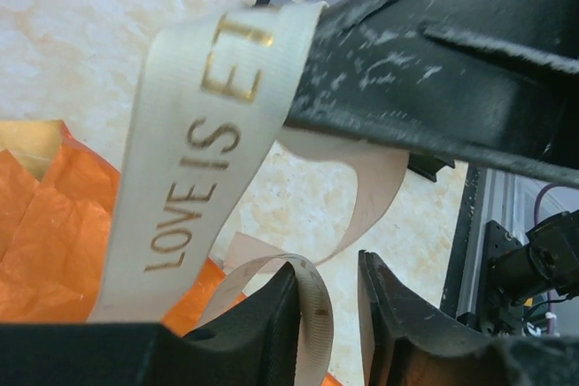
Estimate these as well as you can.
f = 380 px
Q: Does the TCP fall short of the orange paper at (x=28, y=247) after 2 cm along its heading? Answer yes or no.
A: Yes.
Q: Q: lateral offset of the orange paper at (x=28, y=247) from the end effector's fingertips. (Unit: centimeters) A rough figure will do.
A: Left: 17 cm.
